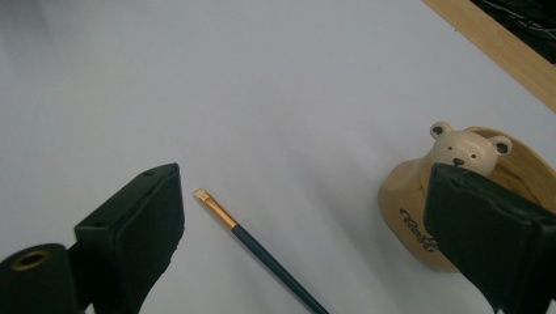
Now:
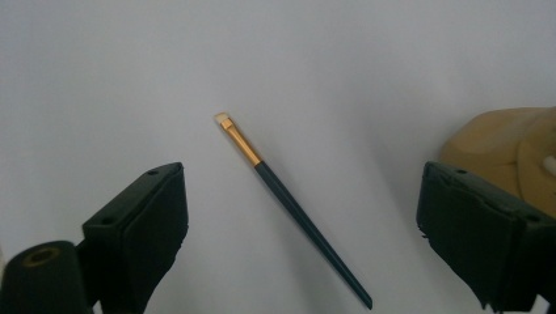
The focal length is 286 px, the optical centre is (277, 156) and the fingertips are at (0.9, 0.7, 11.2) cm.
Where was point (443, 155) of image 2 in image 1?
[379, 197]
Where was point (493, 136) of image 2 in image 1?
[406, 175]
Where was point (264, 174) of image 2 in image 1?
[240, 235]
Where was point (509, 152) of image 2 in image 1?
[416, 181]
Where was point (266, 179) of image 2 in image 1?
[243, 239]
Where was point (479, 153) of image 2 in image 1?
[400, 188]
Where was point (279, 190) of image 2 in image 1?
[255, 246]
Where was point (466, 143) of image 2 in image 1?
[392, 184]
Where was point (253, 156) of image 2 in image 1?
[230, 220]
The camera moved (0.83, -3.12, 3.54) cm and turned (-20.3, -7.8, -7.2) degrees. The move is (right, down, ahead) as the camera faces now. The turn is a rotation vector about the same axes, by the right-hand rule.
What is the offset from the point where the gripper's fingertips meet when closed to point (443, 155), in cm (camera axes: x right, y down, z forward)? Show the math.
Match in image 1: (379, 197)
Lens distortion: small
With the camera's turn undone = (379, 197) rotated by (20.3, 7.8, 7.2) degrees = (426, 110)
Disparity in y = 110 − 155 = -45 px
Pixels from centre = 110 − 156 = -46 px
Depth = (focal length × move down − pixels from centre × move ahead) ÷ disparity = (286 × (-3.12) − (-46) × 3.54) ÷ (-45) = (-892.32 − (-162.84)) ÷ (-45) = -729.48 ÷ (-45) = 16.2 cm
Right of the camera = (x − centre x) × depth ÷ focal length = (443 − 277) × 16.2 ÷ 286 = 9.4 cm
Down from the camera = (y − centre y) × depth ÷ focal length = (155 − 156) × 16.2 ÷ 286 = -0.1 cm
From the fingertips = (right, down, depth) − fingertips = (9.4, -0.1, 16.2) − (0.9, 0.7, 11.2) = (8.5, -0.8, 5.0) cm
Between the fingers? no
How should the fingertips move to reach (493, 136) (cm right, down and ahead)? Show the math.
Match in image 1: (406, 175)
Lens distortion: small
With the camera's turn undone = (406, 175) rotated by (20.3, 7.8, 7.2) degrees = (464, 90)
Disparity in y = 90 − 136 = -46 px
Pixels from centre = 90 − 156 = -66 px
Depth = (focal length × move down − pixels from centre × move ahead) ÷ disparity = (286 × (-3.12) − (-66) × 3.54) ÷ (-46) = (-892.32 − (-233.64)) ÷ (-46) = -658.68 ÷ (-46) = 14.3 cm
Right of the camera = (x − centre x) × depth ÷ focal length = (493 − 277) × 14.3 ÷ 286 = 10.8 cm
Down from the camera = (y − centre y) × depth ÷ focal length = (136 − 156) × 14.3 ÷ 286 = -1.0 cm
From the fingertips = (right, down, depth) − fingertips = (10.8, -1.0, 14.3) − (0.9, 0.7, 11.2) = (9.9, -1.7, 3.1) cm
Between the fingers? no
